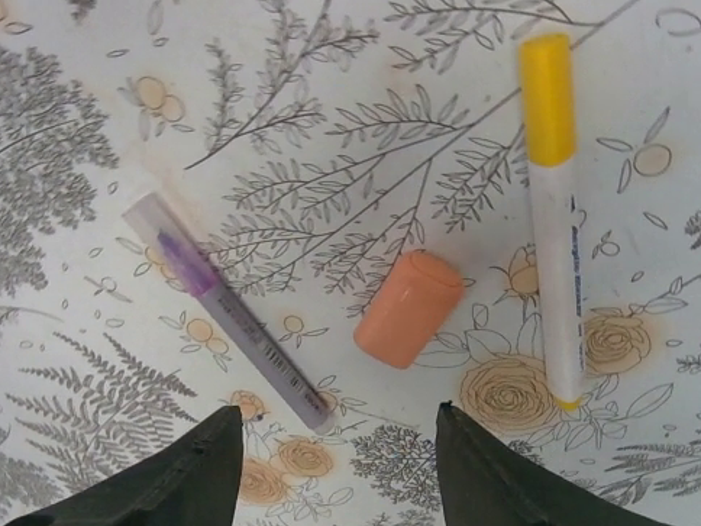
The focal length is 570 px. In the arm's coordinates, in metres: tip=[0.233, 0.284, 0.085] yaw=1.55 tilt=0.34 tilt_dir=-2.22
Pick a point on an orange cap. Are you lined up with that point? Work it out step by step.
Orange cap: pixel (423, 287)
Where the gripper would land: (384, 312)
Error right in the image ~ 0.012 m
Error up in the image ~ 0.012 m
Image right, in the arm's axes = (cos(yaw), sin(yaw)) = (cos(1.55), sin(1.55)) = (0.021, 1.000)
Image up, in the arm's axes = (-sin(yaw), cos(yaw)) = (-1.000, 0.021)
Move = error right * image right + error up * image up = 0.012 * (0.021, 1.000) + 0.012 * (-1.000, 0.021) = (-0.012, 0.012) m
New position = tip + move = (0.233, 0.284) + (-0.012, 0.012) = (0.221, 0.296) m
Length of the move = sqrt((-0.012)**2 + 0.012**2) = 0.017 m
Lined up (within 0.02 m)? 0.017 < 0.02, so yes
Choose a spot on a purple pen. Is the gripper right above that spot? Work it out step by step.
Purple pen: pixel (152, 219)
Where the gripper would land: (384, 312)
Error right in the image ~ -0.084 m
Error up in the image ~ 0.020 m
Image right, in the arm's axes = (cos(yaw), sin(yaw)) = (cos(1.55), sin(1.55)) = (0.021, 1.000)
Image up, in the arm's axes = (-sin(yaw), cos(yaw)) = (-1.000, 0.021)
Move = error right * image right + error up * image up = -0.084 * (0.021, 1.000) + 0.020 * (-1.000, 0.021) = (-0.022, -0.084) m
New position = tip + move = (0.233, 0.284) + (-0.022, -0.084) = (0.211, 0.200) m
Length of the move = sqrt((-0.022)**2 + (-0.084)**2) = 0.087 m
Lined up (within 0.02 m)? 0.087 >= 0.02, so no
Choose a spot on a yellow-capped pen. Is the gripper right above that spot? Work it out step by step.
Yellow-capped pen: pixel (542, 55)
Where the gripper would land: (384, 312)
Error right in the image ~ 0.034 m
Error up in the image ~ 0.078 m
Image right, in the arm's axes = (cos(yaw), sin(yaw)) = (cos(1.55), sin(1.55)) = (0.021, 1.000)
Image up, in the arm's axes = (-sin(yaw), cos(yaw)) = (-1.000, 0.021)
Move = error right * image right + error up * image up = 0.034 * (0.021, 1.000) + 0.078 * (-1.000, 0.021) = (-0.077, 0.036) m
New position = tip + move = (0.233, 0.284) + (-0.077, 0.036) = (0.156, 0.320) m
Length of the move = sqrt((-0.077)**2 + 0.036**2) = 0.085 m
Lined up (within 0.02 m)? 0.085 >= 0.02, so no
